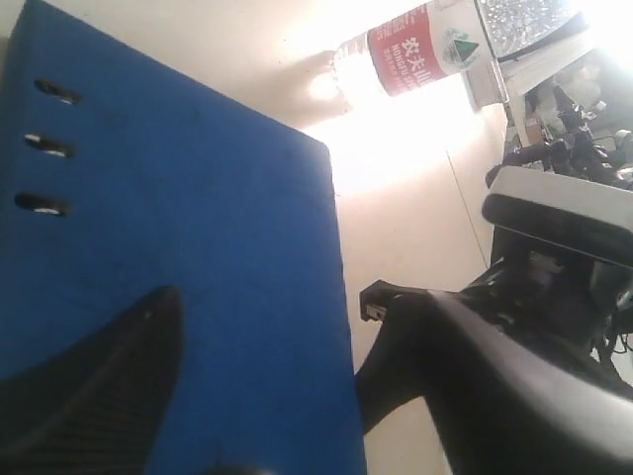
### Give an estimate of the distance between the point at <577, 387> and the point at <360, 320>. I need it in m. Round it. Answer in a sentence.
It's about 0.26 m.

### Checking: how far is the point at <106, 15> from the point at <486, 352>? I need it in m. Round it. Tell me briefly.
Just about 0.21 m.

### Is the point at <486, 352> located more distant from the camera compared to the point at <106, 15>? True or false?
false

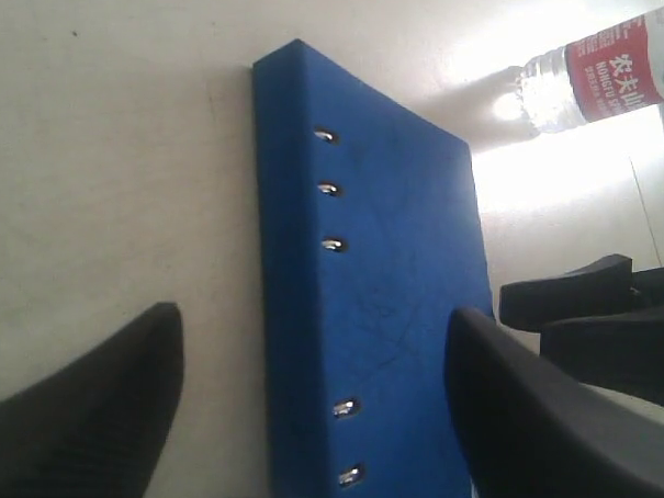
### Give an estimate of the distance between the binder seen at <386, 294> and the point at <488, 55>. I need it in m. Round it. Answer in a sentence.
It's about 0.25 m.

### Checking: how far is the point at <383, 295> from the point at <351, 326>? I need it in m. Round it. Tell me briefly.
Just about 0.02 m.

### Is the point at <383, 295> located more distant from the camera compared to the point at <488, 55>? True or false?
false

